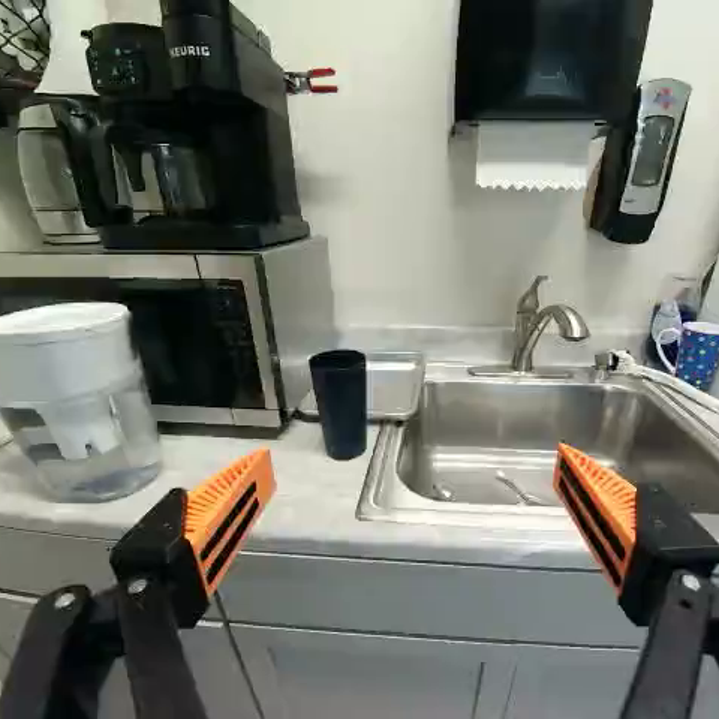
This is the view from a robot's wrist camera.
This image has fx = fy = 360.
Is the towel dispenser down or up from the black cup, going by the image?
A. down B. up
B.
Compared with 14 cm, is the black cup wider?
A. No B. Yes
A.
Seen in the photo, is the towel dispenser positioned left or right of the microwave @ 228,325?
A. left B. right
B.
The towel dispenser is the goal; which way does the faucet move relative to the camera: farther or closer?
A. closer B. farther
A.
In relation to the towel dispenser, is the black cup right or left in the image?
A. left B. right
A.
which way does the black cup need to move to get to the faucet? left or right?
A. left B. right
B.
Relative to the photo, should the towel dispenser be pushed down or up so it arrives at the faucet?
A. down B. up
A.
